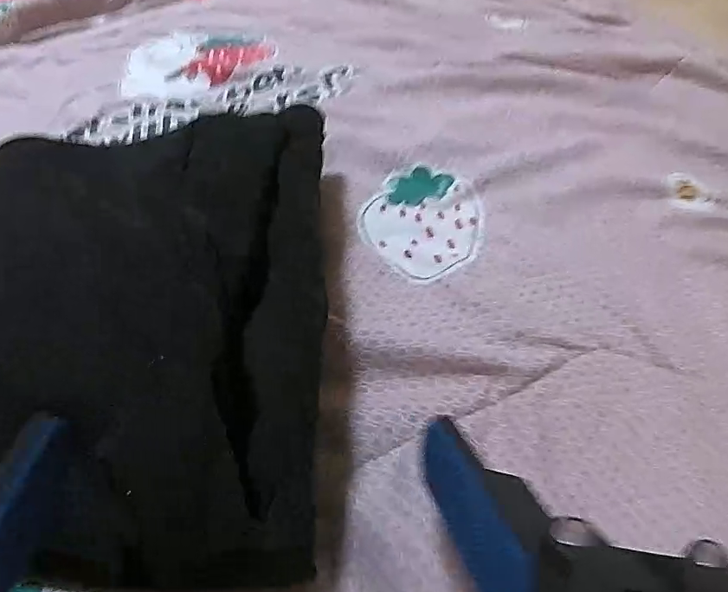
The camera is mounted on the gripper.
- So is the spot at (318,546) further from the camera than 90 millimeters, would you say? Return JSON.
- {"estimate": true}
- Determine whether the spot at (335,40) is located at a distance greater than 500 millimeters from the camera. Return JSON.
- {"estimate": false}
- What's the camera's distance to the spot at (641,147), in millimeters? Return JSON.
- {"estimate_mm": 266}
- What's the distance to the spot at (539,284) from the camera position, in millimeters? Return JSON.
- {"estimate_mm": 215}
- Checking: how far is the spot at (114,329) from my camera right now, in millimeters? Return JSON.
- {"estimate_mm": 146}
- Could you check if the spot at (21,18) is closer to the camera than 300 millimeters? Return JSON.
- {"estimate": false}
